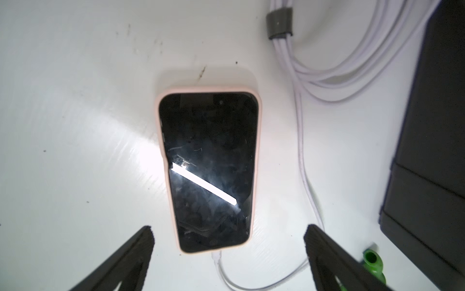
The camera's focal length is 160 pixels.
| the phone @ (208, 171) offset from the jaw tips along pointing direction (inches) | 1.9 |
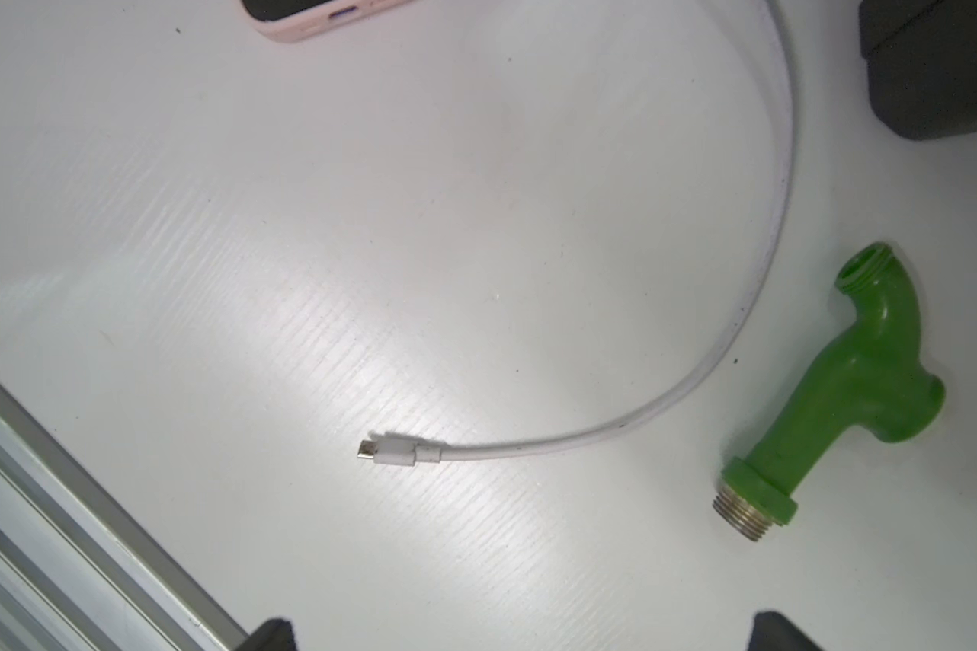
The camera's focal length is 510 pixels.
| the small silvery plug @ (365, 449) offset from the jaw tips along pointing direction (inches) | 4.4 |
